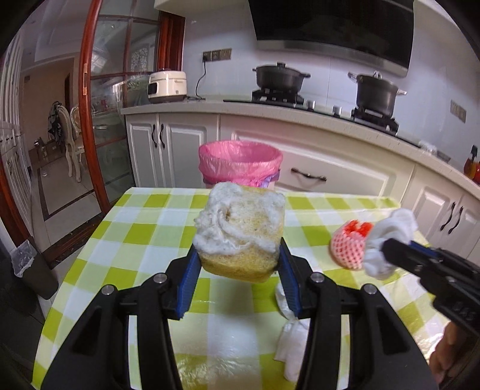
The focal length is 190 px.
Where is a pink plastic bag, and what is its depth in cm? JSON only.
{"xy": [252, 168], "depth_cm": 44.0}
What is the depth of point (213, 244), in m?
0.10
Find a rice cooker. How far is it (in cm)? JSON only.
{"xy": [167, 85], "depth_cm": 98.4}
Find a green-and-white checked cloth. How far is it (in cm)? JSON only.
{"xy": [224, 341], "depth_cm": 16.3}
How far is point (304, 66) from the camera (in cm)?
86.5
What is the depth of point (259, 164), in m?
0.44
